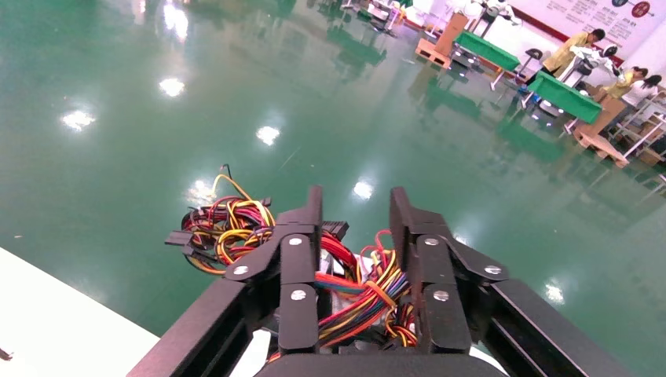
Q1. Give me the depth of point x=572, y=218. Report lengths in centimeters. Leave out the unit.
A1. 340.2

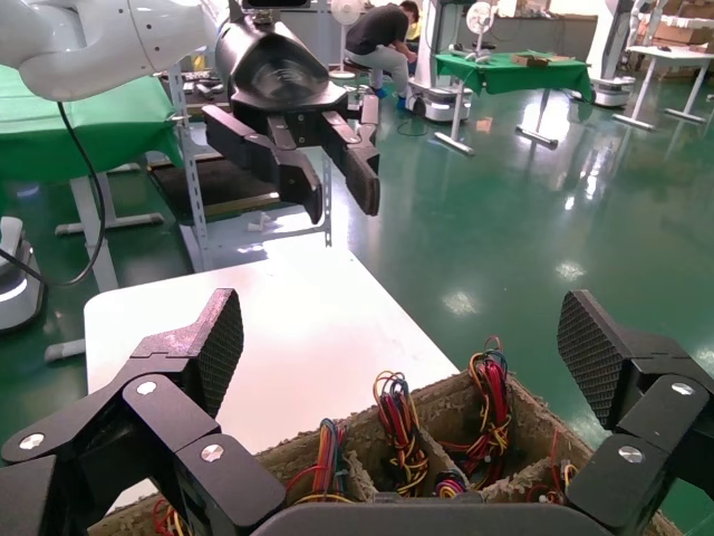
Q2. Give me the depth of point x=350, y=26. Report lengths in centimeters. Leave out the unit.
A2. 476.2

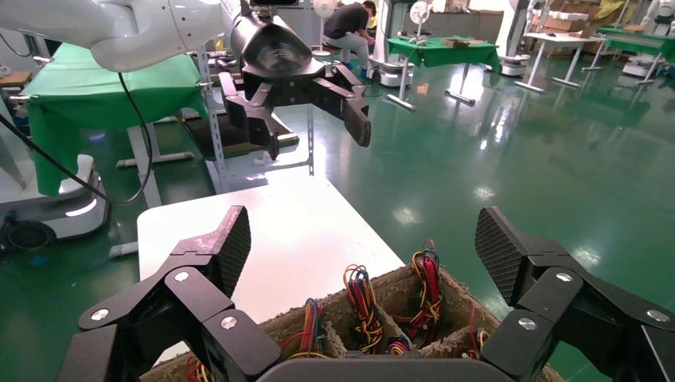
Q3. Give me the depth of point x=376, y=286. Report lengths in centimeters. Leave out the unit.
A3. 44.3

